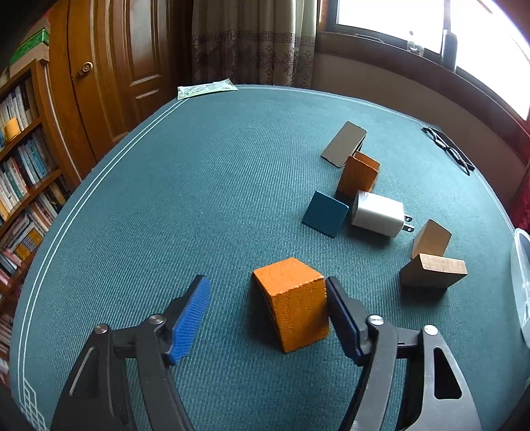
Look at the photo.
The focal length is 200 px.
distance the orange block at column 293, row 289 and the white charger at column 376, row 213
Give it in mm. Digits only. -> 94
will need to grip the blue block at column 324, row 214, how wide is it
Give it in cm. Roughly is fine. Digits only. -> 3
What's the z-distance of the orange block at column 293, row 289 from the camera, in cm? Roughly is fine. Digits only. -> 9
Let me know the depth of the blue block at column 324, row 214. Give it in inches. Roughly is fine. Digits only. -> 6
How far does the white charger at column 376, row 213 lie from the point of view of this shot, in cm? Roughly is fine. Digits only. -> 14
